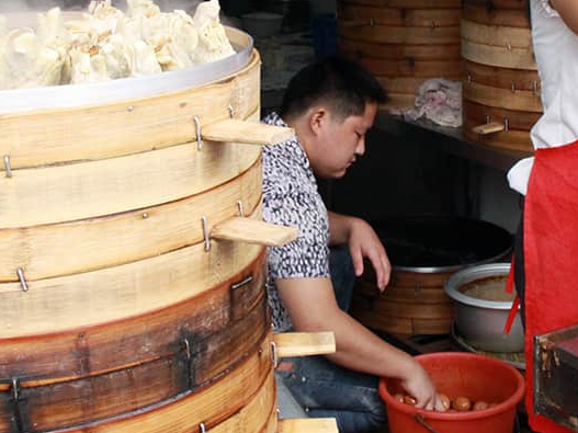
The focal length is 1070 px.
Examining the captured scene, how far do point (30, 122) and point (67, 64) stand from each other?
1.16ft

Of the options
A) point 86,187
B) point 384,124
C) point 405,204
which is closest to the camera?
point 86,187

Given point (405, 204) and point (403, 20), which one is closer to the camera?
point (403, 20)

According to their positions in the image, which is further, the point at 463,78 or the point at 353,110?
the point at 463,78

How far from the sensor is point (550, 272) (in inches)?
105

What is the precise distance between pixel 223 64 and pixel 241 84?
0.05 m

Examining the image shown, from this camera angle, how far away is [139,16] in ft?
7.02

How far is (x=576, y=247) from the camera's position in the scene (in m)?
2.61

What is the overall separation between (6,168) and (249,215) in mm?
475

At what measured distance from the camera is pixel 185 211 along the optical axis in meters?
1.61

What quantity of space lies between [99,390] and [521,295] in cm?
154

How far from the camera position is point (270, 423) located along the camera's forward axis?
78.5 inches

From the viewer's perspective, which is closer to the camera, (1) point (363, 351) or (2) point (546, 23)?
(2) point (546, 23)

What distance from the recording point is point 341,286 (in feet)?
13.6

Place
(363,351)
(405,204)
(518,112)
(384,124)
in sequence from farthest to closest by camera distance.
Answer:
(405,204), (384,124), (518,112), (363,351)

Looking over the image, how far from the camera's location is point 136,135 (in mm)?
1517

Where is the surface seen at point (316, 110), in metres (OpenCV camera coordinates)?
(0.09, -0.35, 3.52)

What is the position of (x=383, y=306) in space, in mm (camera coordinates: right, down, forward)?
(422, 400, 4754)

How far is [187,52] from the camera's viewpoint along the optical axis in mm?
1874

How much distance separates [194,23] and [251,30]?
4.43 metres

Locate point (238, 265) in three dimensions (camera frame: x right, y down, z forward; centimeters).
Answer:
(-8, 8, 176)

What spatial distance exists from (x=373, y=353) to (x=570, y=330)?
1.05 m

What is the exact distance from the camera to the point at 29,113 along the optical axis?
4.74 feet
